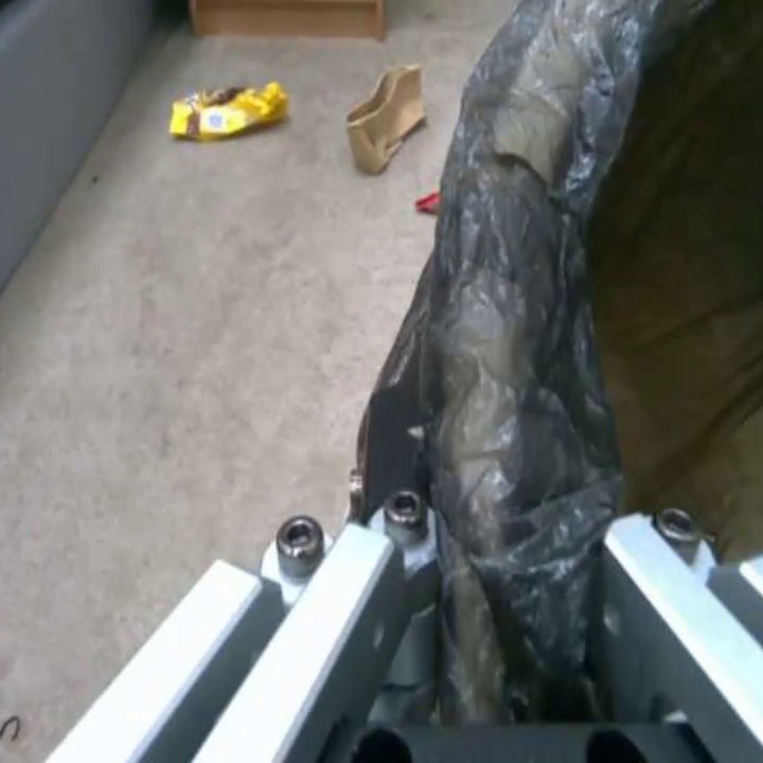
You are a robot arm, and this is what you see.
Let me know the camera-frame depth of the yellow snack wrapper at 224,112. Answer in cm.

83.7

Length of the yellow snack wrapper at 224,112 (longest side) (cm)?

18.6

